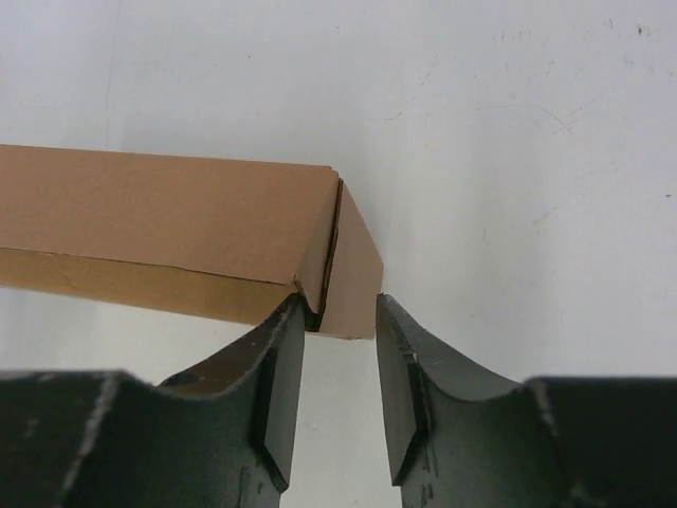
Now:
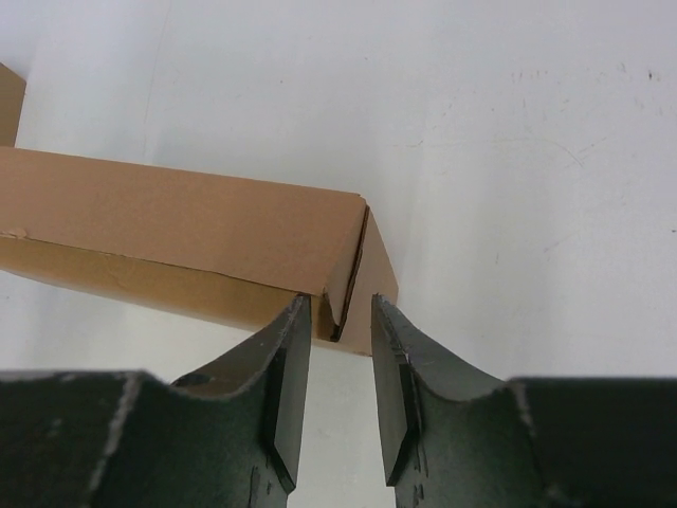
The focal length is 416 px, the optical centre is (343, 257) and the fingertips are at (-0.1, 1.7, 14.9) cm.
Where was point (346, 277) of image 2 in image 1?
[321, 260]
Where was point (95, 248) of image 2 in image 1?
[34, 248]
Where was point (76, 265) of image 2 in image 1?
[23, 266]
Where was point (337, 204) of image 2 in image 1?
[307, 180]
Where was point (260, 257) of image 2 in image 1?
[222, 246]
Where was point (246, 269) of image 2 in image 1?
[207, 260]
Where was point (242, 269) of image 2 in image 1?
[202, 260]
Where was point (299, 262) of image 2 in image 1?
[266, 248]
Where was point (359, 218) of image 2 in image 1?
[331, 194]
